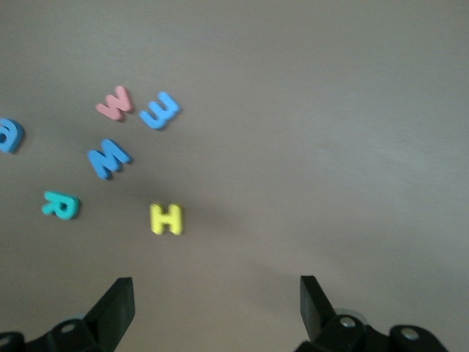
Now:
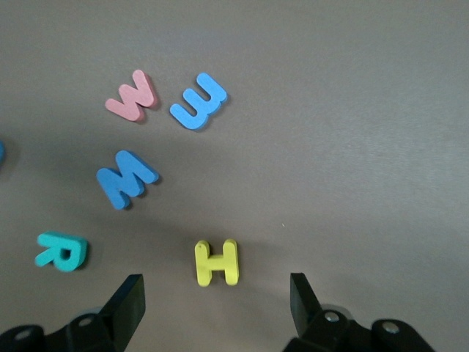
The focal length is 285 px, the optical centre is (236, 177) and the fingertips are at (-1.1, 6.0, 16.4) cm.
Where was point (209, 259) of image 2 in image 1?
[161, 215]
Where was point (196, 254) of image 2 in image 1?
[151, 211]
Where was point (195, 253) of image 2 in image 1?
[150, 211]
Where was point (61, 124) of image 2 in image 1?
[64, 118]
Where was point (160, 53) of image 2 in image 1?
[134, 75]
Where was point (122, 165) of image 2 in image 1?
[106, 149]
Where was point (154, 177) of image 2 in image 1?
[127, 158]
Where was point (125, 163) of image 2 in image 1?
[108, 148]
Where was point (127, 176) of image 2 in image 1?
[109, 156]
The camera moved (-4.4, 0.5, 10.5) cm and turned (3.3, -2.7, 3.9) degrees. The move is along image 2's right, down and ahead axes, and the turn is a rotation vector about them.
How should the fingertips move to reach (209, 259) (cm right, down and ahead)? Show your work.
In image 1: (161, 215)
Lens distortion: small
Without the rotation = (161, 215) rotated by (-3.3, 2.7, -3.9) degrees = (178, 236)
Shift in x = 178 − 209 = -31 px
Pixels from centre = 178 − 236 = -58 px
Depth = (focal length × move right − pixels from centre × move ahead) / shift = (285 × (-4.4) − (-58) × 10.5) / (-31) = (-1254 − (-609)) / (-31) = -645 / (-31) = 20.8 cm
Right of the camera = (x − centre x) × depth / focal length = (209 − 236) × 20.8 / 285 = -2.0 cm
Down from the camera = (y − centre y) × depth / focal length = (259 − 177) × 20.8 / 285 = 6.0 cm
From the fingertips = (right, down, depth) − fingertips = (-2.0, 6.0, 20.8) − (-1.1, 6.0, 16.4) = (-0.9, 0.0, 4.4) cm
Would the fingertips close on that exact spot? no
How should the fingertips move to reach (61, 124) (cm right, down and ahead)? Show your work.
In image 1: (64, 118)
Lens distortion: small
Without the rotation = (64, 118) rotated by (-3.3, 2.7, -3.9) degrees = (80, 147)
Shift in y = 147 − 124 = 23 px
Pixels from centre = 147 − 177 = -30 px
Depth = (focal length × move down − pixels from centre × move ahead) / shift = (285 × 0.5 − (-30) × 10.5) / 23 = (142.5 − (-315)) / 23 = 457.5 / 23 = 19.9 cm
Right of the camera = (x − centre x) × depth / focal length = (61 − 236) × 19.9 / 285 = -12.2 cm
Down from the camera = (y − centre y) × depth / focal length = (124 − 177) × 19.9 / 285 = -3.7 cm
From the fingertips = (right, down, depth) − fingertips = (-12.2, -3.7, 19.9) − (-1.1, 6.0, 16.4) = (-11.1, -9.7, 3.5) cm
Would the fingertips close on that exact spot? no
